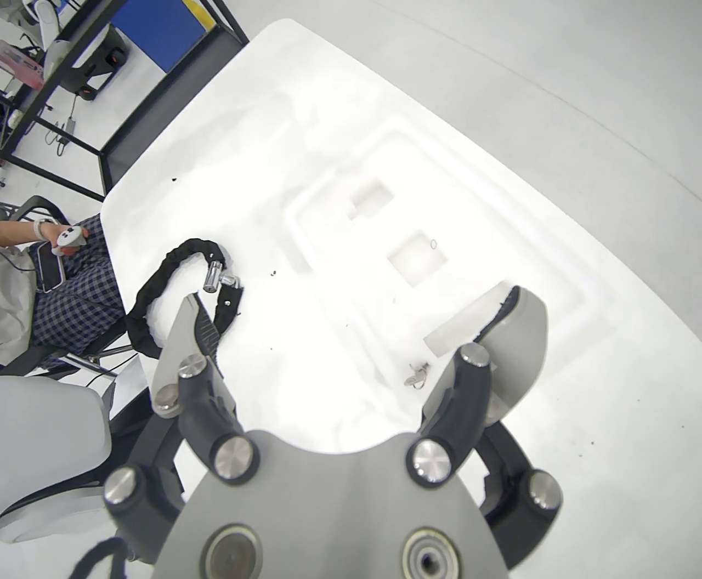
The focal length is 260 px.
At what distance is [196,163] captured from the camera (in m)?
0.48

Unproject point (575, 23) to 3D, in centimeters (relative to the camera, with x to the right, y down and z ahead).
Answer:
(90.7, -99.1, 86.3)

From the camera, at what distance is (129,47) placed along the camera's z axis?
2128mm

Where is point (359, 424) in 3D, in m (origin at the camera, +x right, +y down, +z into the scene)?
(0.020, 0.167, 0.296)

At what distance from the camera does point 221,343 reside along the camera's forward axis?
0.38m

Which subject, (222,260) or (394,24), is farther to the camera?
(394,24)

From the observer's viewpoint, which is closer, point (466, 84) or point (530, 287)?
point (530, 287)

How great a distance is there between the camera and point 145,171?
0.54 metres

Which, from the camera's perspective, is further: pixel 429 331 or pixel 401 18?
pixel 401 18

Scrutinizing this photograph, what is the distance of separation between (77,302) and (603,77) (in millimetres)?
1777

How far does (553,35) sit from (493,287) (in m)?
1.32

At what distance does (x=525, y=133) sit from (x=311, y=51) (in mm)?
813

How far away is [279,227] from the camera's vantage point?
388 mm

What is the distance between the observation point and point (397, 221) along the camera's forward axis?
299 millimetres

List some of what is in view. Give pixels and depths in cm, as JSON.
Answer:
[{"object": "key", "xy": [416, 378], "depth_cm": 25.3}]

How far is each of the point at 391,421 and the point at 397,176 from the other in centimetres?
28.2

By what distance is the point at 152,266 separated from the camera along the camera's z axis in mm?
469

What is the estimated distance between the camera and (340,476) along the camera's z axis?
5.6 centimetres
